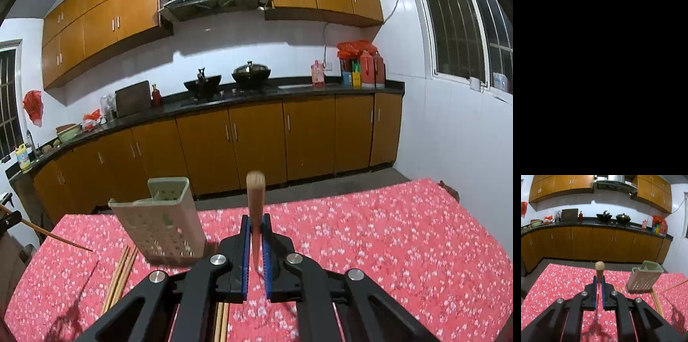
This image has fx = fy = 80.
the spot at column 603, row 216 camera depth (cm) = 131
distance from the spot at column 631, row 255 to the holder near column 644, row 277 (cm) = 137
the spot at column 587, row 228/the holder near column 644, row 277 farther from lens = spot at column 587, row 228
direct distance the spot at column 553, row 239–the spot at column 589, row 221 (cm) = 79
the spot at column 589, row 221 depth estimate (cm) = 144
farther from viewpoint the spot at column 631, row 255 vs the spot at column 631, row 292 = spot at column 631, row 255
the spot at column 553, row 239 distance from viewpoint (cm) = 126
